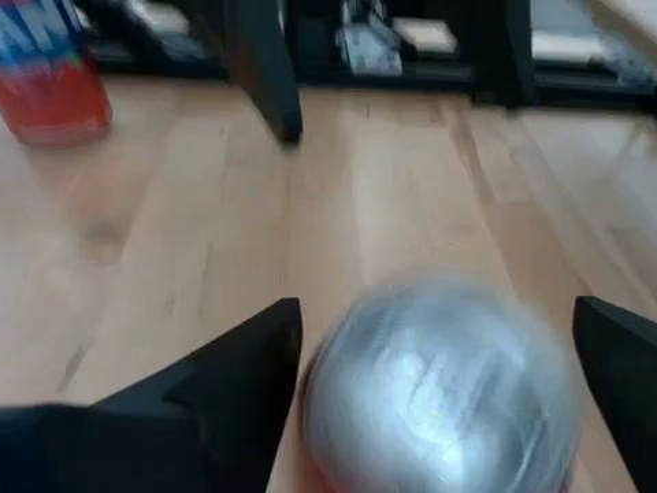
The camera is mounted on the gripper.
Query: Depth of the red Fanta can from the viewer? (in inches) Just the number.
Result: 10.2
Query: how do i move the hand so it points straight at the red Fanta can, left/right and up/down
(in inches)
Result: 9.0 left / 3.0 up
